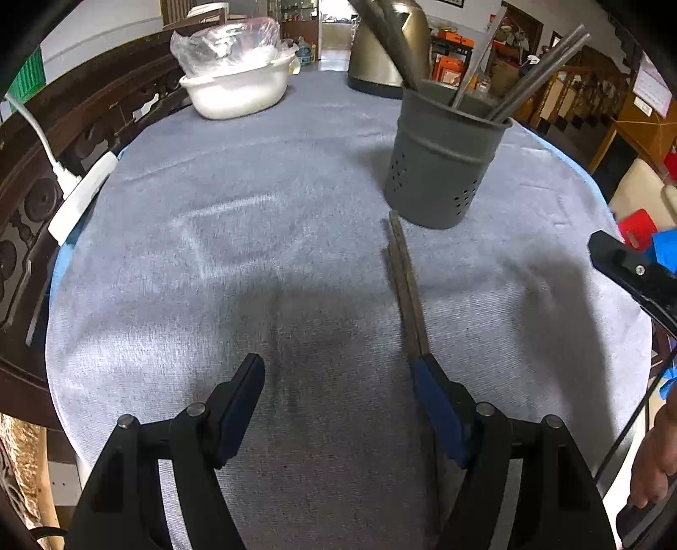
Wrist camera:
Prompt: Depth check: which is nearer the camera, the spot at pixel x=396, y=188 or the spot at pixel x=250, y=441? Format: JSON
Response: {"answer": "spot at pixel x=250, y=441"}

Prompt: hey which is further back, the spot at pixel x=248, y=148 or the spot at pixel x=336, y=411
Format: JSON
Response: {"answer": "spot at pixel x=248, y=148"}

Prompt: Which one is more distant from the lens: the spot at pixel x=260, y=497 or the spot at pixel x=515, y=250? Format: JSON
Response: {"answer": "spot at pixel x=515, y=250"}

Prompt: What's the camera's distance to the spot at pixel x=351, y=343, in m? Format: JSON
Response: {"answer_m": 0.146}

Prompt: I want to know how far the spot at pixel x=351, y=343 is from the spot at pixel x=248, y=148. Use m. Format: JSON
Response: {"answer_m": 0.241}

